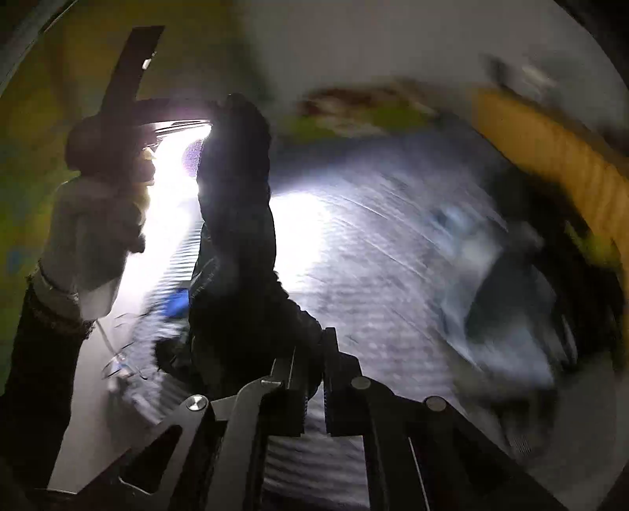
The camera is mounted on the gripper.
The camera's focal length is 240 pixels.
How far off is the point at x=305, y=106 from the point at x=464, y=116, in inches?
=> Estimated: 38.8 inches.
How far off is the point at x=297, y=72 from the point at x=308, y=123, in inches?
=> Estimated: 17.2 inches.
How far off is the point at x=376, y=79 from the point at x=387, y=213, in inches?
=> Estimated: 48.1 inches.
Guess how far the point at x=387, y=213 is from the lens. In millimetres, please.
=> The point at x=387, y=213 sits about 624 millimetres away.
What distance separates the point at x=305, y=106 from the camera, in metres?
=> The depth is 1.243 metres.
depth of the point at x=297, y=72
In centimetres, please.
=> Roughly 120.9 centimetres.
